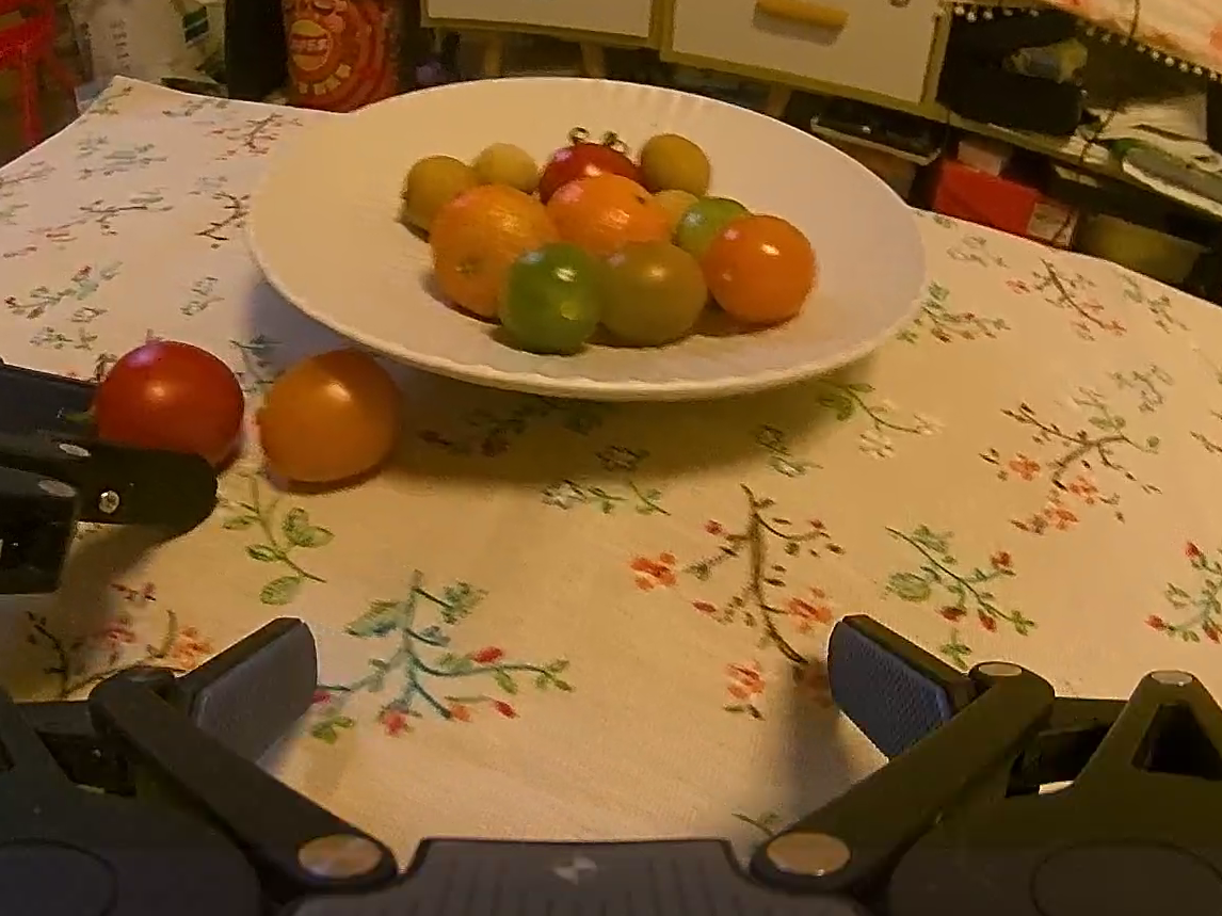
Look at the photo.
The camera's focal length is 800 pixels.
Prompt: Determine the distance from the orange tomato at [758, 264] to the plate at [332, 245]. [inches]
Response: 4.8

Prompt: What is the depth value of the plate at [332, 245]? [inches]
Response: 8.7

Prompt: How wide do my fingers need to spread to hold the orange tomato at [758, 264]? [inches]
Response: 1.2

